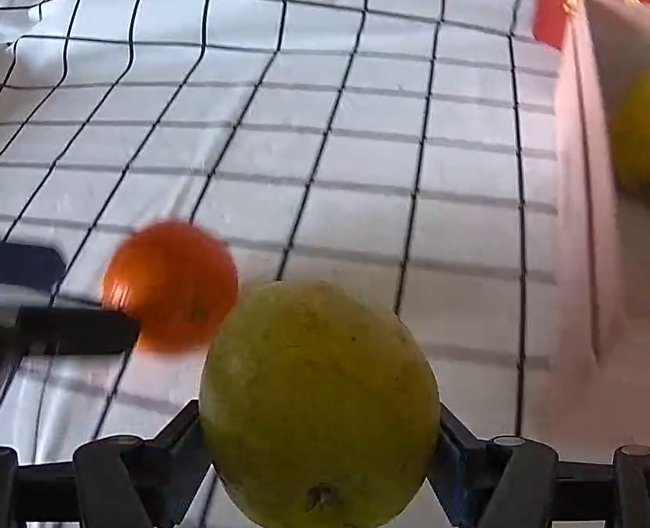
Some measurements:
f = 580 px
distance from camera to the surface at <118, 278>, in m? Around 0.169 m.
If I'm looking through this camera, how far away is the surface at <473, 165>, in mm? The depth is 263 mm.
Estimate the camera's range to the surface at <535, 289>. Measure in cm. Looks like 21.6 cm.
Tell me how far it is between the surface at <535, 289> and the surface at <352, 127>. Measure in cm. Straight line: 12.4 cm.
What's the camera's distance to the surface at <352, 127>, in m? That's 0.286 m.
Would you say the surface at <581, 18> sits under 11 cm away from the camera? No
